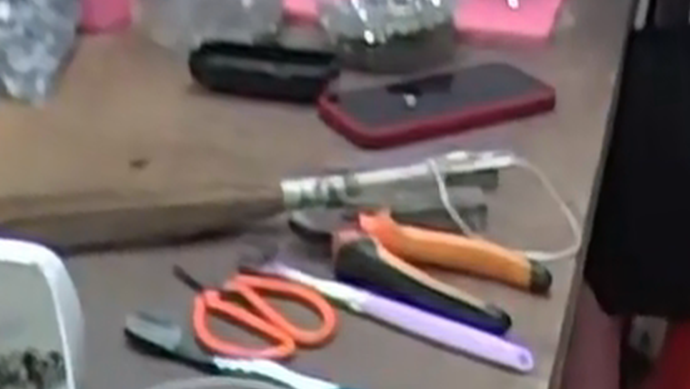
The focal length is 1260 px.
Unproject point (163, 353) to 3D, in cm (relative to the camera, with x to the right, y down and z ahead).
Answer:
(-9.1, 8.0, 63.5)

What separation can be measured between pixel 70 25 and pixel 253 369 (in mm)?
460

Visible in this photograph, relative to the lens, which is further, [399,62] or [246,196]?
[399,62]

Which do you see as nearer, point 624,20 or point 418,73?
point 418,73

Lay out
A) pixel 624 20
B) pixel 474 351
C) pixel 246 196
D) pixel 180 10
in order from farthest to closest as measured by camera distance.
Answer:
pixel 624 20, pixel 180 10, pixel 246 196, pixel 474 351

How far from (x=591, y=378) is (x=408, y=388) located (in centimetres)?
87.0

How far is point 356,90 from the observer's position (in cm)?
95.5

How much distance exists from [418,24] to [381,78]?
6.4cm

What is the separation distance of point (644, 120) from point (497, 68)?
0.789ft

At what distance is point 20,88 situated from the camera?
0.95m

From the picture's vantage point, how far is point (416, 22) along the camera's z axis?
3.315 feet

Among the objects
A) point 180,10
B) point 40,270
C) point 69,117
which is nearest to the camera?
point 40,270

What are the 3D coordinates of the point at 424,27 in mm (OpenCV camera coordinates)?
(64, -134, 1013)

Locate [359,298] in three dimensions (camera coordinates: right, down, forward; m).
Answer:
(0.008, 0.056, 0.670)

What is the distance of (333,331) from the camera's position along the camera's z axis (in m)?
0.65

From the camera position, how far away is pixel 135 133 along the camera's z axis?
88.8 centimetres

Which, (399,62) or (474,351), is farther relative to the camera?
(399,62)

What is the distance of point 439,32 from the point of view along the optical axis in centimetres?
102.3

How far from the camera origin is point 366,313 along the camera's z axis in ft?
2.19

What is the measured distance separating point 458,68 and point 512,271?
335 mm

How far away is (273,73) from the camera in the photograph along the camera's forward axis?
3.110 feet

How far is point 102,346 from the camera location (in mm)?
632

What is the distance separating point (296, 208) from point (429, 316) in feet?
0.41
